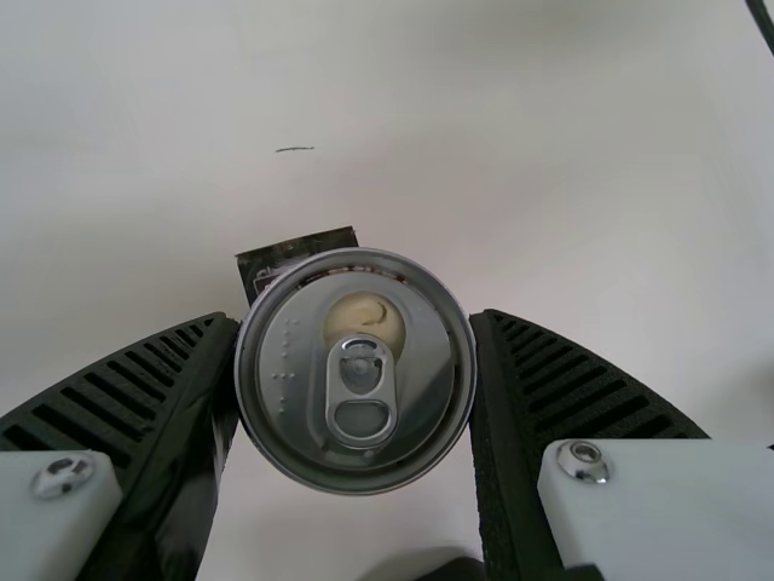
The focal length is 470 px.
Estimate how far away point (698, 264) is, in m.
0.332
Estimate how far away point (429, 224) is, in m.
0.299
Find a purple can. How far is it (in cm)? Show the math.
Position in the image: (290, 400)
Edge pixels: (356, 248), (356, 494)
Size in the image = 494 - 248 = 246 px
Physical size ~ 5.6 cm
Distance = focal length * physical size / size in the image = 470 * 5.6 / 246 = 10.7 cm
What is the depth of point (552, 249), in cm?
31.1
